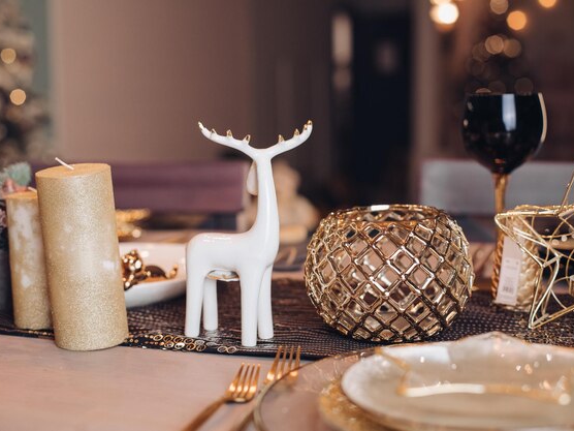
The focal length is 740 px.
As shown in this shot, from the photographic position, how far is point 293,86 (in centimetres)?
689

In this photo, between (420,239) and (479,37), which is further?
(479,37)

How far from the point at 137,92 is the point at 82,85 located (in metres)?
0.65

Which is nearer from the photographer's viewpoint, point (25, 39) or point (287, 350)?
point (287, 350)

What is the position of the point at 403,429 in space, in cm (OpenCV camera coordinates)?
(7, 14, 47)

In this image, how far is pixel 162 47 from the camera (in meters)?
4.40

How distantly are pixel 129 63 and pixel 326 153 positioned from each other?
3.99m

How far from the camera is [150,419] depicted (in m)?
0.59

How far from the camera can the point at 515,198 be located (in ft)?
5.72

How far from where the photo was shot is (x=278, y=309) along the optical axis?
91 centimetres

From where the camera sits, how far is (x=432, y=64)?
5662mm

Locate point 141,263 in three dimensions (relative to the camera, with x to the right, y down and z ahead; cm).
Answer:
(-19, 6, 97)

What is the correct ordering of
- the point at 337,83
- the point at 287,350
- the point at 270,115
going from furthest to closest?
the point at 337,83
the point at 270,115
the point at 287,350

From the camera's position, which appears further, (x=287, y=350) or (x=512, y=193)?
(x=512, y=193)

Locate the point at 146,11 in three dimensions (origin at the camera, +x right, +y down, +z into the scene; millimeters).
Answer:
(-792, -1144, 4179)

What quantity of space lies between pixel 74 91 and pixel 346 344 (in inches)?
115

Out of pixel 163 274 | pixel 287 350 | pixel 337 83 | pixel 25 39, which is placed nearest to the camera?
pixel 287 350

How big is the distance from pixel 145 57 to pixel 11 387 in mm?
3688

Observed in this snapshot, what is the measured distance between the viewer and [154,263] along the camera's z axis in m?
1.11

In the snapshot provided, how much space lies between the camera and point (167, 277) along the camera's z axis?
3.36 feet

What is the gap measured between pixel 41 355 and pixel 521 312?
0.55m

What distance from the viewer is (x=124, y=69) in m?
3.91

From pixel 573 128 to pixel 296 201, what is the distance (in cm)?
401
